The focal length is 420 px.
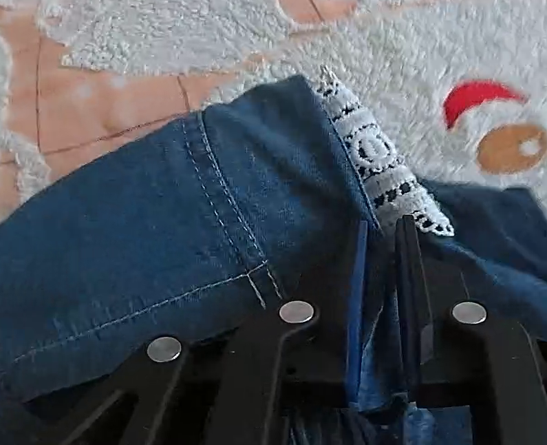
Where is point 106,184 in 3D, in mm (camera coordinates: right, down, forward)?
(-52, -9, 124)

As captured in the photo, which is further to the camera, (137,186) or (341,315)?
(137,186)

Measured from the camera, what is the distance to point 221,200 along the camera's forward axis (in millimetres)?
116

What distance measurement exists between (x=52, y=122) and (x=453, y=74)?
0.19 metres

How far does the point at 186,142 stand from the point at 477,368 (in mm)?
98

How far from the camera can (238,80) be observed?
18.0cm

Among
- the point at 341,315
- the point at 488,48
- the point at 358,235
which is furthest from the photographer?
the point at 488,48

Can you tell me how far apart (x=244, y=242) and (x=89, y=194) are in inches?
2.10

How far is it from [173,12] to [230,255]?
6.02 inches

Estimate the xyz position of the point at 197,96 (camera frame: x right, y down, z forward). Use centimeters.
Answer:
(-3.5, -5.3, 17.9)

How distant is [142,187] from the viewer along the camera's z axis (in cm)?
12.2

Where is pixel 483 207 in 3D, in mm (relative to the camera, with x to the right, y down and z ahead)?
(65, -3, 120)

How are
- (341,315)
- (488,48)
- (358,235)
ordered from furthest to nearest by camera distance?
(488,48) → (358,235) → (341,315)

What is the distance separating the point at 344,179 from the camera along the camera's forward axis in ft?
0.37

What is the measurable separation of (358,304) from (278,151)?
2.03 inches

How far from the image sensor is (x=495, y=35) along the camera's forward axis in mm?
175

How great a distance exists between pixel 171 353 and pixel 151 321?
0.03 m

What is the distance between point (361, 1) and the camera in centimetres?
19.1

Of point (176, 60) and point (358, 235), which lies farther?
point (176, 60)

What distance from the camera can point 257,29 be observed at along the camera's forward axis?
0.624 feet

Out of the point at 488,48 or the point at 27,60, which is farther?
the point at 27,60

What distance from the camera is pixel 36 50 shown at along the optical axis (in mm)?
200

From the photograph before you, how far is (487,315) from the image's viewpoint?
0.07 meters
